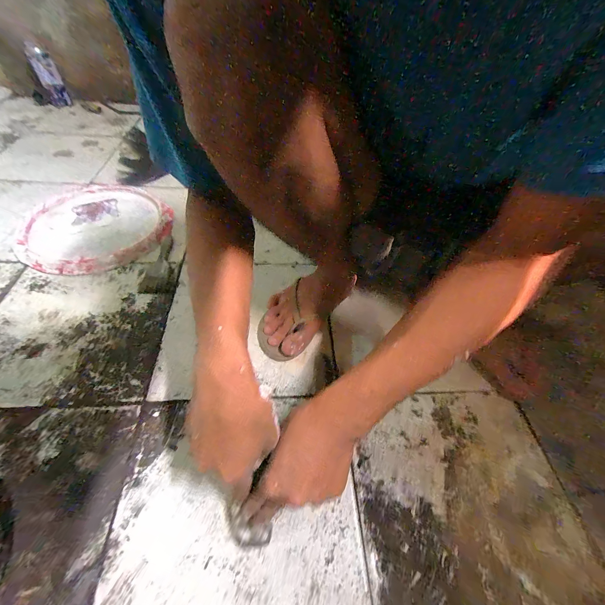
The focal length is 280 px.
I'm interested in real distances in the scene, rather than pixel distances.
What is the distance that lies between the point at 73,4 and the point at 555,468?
69.59 inches

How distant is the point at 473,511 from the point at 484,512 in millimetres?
13

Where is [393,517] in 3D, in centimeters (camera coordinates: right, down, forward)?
(11.8, 27.8, 36.3)

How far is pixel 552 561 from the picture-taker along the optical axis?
0.34 metres

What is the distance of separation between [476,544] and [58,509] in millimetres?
511

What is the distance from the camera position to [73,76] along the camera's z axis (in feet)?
3.38

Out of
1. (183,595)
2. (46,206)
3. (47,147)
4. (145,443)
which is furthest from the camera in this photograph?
(47,147)

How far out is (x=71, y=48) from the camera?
1.01m

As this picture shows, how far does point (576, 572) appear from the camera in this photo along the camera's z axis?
33.6 cm

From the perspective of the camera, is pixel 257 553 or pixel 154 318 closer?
pixel 257 553

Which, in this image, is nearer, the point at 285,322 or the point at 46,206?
the point at 285,322

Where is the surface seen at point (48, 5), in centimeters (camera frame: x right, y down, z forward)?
(-84.4, -98.8, 93.9)

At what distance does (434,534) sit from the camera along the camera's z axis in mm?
355

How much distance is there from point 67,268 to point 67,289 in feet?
0.14

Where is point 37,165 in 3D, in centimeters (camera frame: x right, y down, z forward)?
(-76.6, -39.6, 81.6)

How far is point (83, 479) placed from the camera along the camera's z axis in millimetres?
362

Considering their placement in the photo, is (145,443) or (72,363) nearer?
(145,443)

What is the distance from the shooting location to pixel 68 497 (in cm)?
34.7

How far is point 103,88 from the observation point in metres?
1.04

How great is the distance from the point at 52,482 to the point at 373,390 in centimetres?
41.6

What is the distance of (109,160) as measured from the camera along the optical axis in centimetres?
85.1

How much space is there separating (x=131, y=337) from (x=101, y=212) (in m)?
0.40

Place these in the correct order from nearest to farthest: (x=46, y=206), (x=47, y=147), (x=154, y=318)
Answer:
(x=154, y=318)
(x=46, y=206)
(x=47, y=147)
